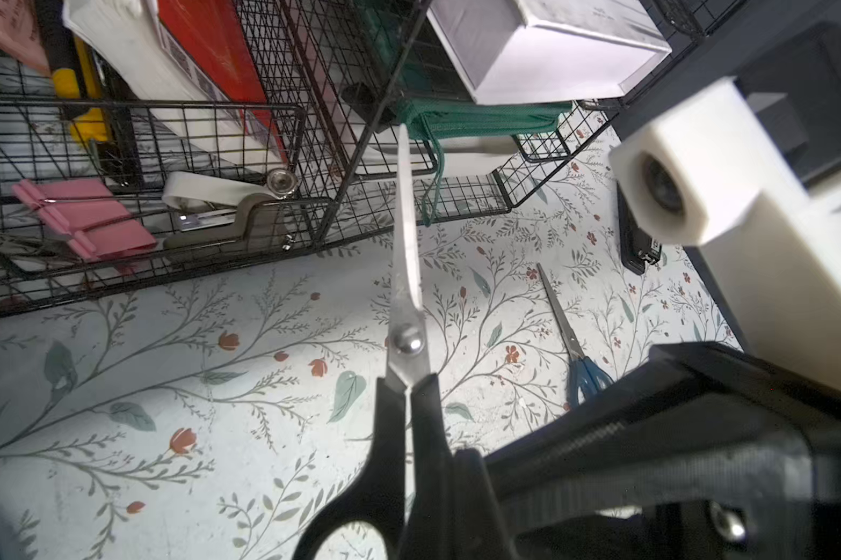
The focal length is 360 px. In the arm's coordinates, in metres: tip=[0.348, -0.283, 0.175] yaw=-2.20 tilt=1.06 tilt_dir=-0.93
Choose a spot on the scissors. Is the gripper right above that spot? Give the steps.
Scissors: at (586, 377)
Where the gripper would land: (324, 476)
Offset right in the picture ≈ 0.229 m
Offset up in the picture ≈ 0.079 m
Picture right, in the arm's axes = (cos(yaw), sin(yaw)) = (cos(-2.20), sin(-2.20)) = (-0.589, -0.808)
Picture up, in the arm's axes = (-sin(yaw), cos(yaw)) = (0.808, -0.589)
Move = offset right × picture right + offset up × picture up = 0.229 × (-0.589, -0.808) + 0.079 × (0.808, -0.589) = (-0.071, -0.232) m
Target = tip + move = (0.348, -0.283) + (-0.071, -0.232) = (0.277, -0.515) m
Length of the move = √((-0.071)² + (-0.232)²) = 0.243 m
Lined up (within 0.02 m)? 0.243 ≥ 0.02, so no
